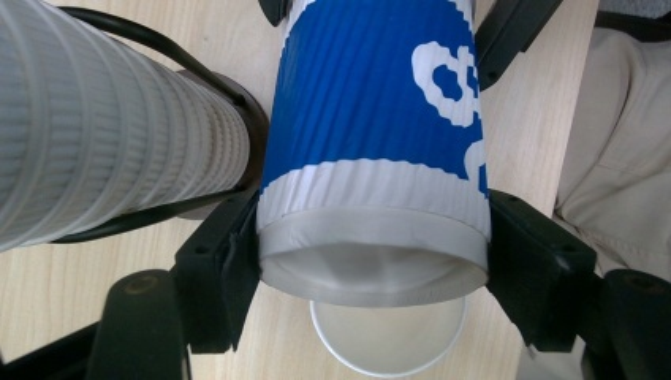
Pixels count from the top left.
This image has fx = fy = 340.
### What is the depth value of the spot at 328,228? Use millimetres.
68 mm.

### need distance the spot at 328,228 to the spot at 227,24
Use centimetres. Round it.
24 cm.

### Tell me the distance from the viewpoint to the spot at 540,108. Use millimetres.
253 mm.

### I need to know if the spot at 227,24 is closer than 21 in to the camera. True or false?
True.

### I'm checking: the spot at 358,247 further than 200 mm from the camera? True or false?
False.

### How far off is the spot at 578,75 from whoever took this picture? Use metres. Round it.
0.25 m.

